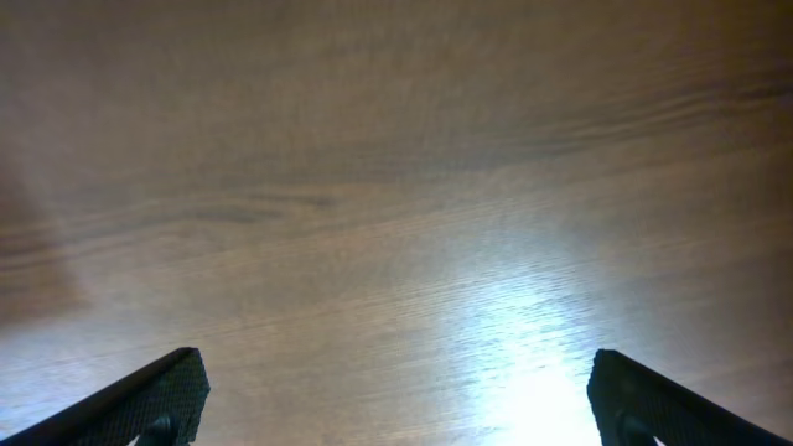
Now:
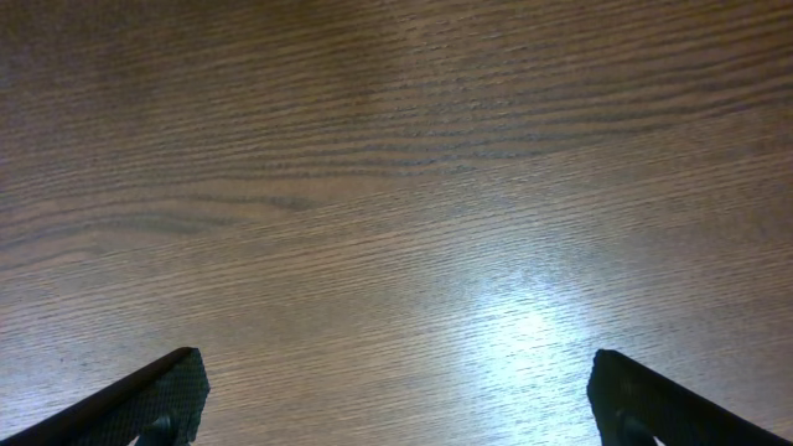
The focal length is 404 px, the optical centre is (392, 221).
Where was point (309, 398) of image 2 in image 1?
[329, 346]
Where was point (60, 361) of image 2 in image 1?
[150, 315]
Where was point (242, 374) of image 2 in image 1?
[280, 327]
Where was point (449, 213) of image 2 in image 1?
[431, 209]
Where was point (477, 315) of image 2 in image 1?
[453, 284]
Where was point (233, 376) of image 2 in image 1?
[273, 328]
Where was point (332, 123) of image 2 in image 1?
[350, 145]
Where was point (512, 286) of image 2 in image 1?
[477, 263]
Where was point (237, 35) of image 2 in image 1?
[287, 87]
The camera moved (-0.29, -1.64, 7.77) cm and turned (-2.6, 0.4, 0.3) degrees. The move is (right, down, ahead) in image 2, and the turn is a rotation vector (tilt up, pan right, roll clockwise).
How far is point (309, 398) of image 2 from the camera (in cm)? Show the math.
Match in image 1: (329, 346)
Lens distortion: small
Without the rotation = (329, 346) rotated by (2.6, -0.4, -0.3) degrees = (328, 327)
Parallax in y = 327 - 398 = -71 px
Pixels from centre = 327 - 221 = 106 px
Depth = (focal length * move down - pixels from centre * move ahead) / parallax = (404 * (-1.64) - 106 * 7.77) / (-71) = (-662.56 - 823.62) / (-71) = -1486.18 / (-71) = 20.9 cm
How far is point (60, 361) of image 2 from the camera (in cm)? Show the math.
Match in image 1: (150, 315)
Lens distortion: small
Without the rotation = (150, 315) rotated by (2.6, -0.4, -0.3) degrees = (149, 297)
Parallax in x = 149 - 60 = 89 px
Pixels from centre = 149 - 392 = -243 px
Depth = (focal length * move right - pixels from centre * move ahead) / parallax = (404 * (-0.29) - (-243) * 7.77) / 89 = (-117.16 - (-1888.11)) / 89 = 1770.95 / 89 = 19.9 cm
